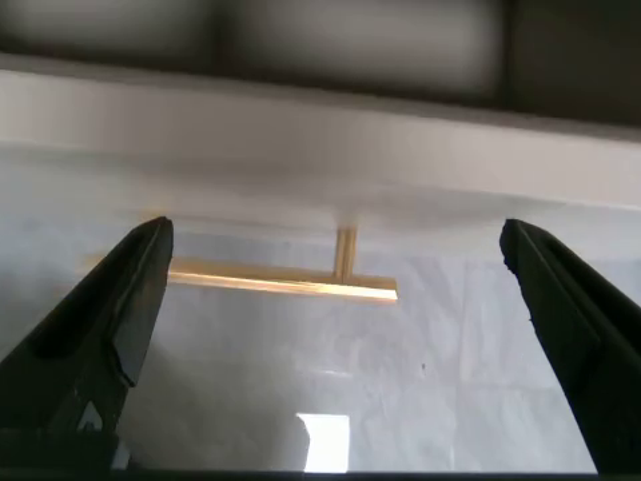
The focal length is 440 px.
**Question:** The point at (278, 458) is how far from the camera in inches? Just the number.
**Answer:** 23.5

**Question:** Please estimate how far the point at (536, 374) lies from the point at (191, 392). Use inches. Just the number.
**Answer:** 19.6

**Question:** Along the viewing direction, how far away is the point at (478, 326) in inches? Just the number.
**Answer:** 25.4

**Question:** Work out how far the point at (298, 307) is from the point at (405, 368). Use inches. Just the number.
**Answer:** 6.9

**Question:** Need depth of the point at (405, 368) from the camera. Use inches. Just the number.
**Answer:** 24.6

